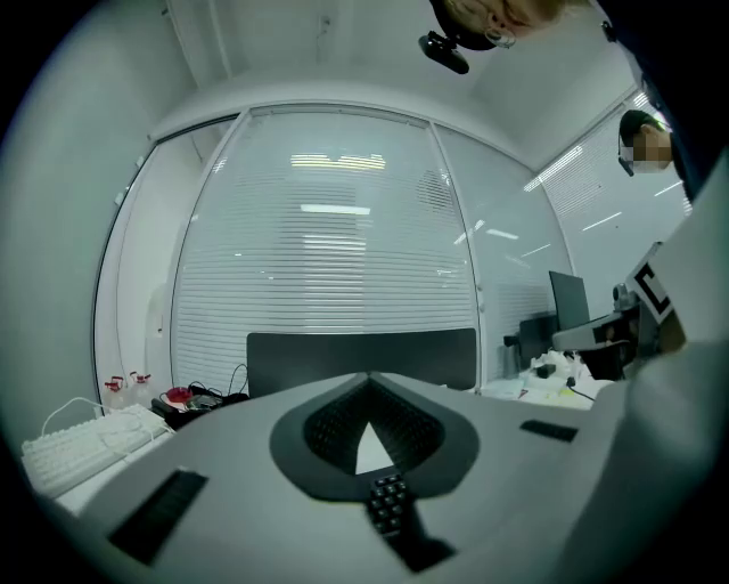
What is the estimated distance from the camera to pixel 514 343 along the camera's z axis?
1.865 ft

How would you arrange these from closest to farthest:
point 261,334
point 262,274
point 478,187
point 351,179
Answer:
point 261,334 < point 262,274 < point 351,179 < point 478,187

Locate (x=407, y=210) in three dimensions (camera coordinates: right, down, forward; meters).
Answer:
(0.183, -0.354, 0.691)

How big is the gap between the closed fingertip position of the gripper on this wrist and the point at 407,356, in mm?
466

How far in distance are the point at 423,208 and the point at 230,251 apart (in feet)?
2.668

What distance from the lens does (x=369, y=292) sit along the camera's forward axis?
596 mm

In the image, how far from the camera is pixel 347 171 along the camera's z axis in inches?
26.99

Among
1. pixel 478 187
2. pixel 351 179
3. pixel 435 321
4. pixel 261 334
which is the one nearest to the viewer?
pixel 261 334

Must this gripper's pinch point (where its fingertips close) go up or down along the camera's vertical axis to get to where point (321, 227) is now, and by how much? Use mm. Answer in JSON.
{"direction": "up", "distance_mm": 296}

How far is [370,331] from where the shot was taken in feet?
1.865

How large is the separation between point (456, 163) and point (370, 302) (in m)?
0.964

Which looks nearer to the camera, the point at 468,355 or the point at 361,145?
the point at 468,355

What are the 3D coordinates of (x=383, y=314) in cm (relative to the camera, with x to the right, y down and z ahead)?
(6.4, 7.7, 58.9)

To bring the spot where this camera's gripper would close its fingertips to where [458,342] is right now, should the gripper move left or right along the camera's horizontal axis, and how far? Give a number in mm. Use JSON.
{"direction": "right", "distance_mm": 332}

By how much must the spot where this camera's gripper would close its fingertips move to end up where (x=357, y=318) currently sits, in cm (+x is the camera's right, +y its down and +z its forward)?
(-3.4, 3.7, 46.1)

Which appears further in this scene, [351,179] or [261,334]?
[351,179]

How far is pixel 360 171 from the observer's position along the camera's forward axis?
69.7cm

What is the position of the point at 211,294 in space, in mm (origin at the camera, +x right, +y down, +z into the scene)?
(-548, 10, 492)

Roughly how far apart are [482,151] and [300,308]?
5.156 ft

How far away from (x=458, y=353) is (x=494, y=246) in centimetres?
56.4

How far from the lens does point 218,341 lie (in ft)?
1.539

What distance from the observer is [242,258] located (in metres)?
0.537

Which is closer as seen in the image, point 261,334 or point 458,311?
point 261,334

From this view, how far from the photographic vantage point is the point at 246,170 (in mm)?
604

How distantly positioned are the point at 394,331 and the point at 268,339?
41.3 cm

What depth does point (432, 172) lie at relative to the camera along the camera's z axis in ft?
2.529

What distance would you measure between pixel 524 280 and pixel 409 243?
0.692 meters
